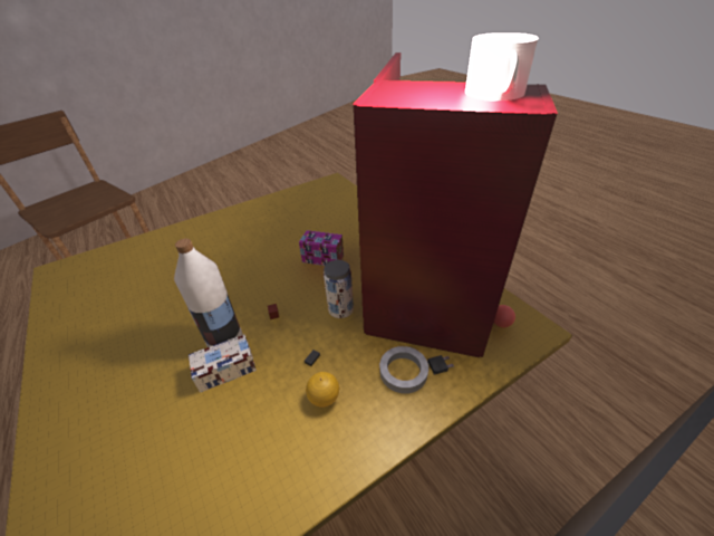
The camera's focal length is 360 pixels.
Depth order question: does the bottle at <205, 295> come after the surface at <529, 516> going away from the camera? Return a boolean. false
camera distance: the ball at <504, 316> less than the mug at <498, 66>? Return a boolean. false
Depth of the jar at <338, 288> from the viewer? (Unit: mm) 881 mm
From the jar at <338, 288>, how far is the bottle at <205, 295>? (Unit: mm) 301 mm
